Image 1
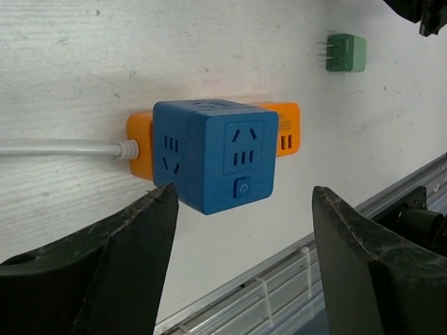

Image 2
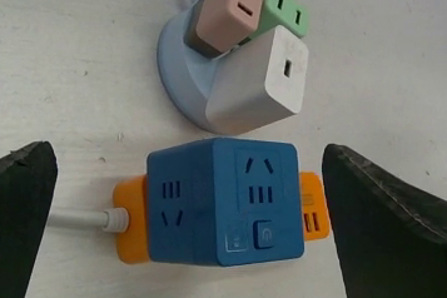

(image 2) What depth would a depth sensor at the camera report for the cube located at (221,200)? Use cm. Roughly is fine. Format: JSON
{"estimate_cm": 23}
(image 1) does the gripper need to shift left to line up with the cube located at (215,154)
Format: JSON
{"estimate": true}
